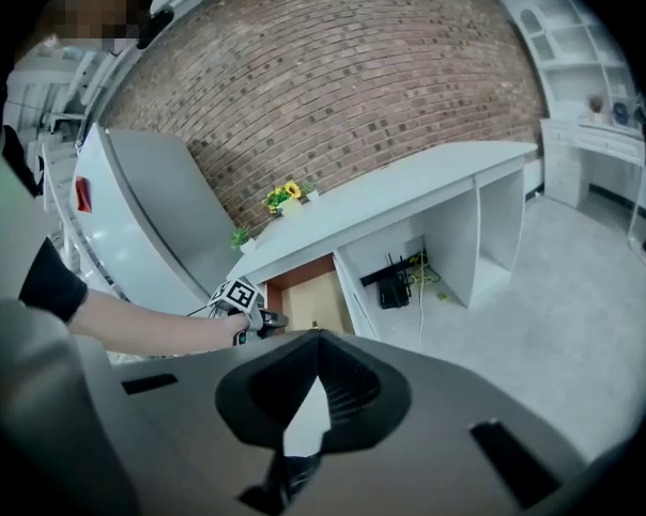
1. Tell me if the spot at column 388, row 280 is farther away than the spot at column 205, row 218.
Yes
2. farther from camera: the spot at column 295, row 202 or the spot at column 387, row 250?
The spot at column 387, row 250
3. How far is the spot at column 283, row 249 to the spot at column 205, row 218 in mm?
542 millimetres
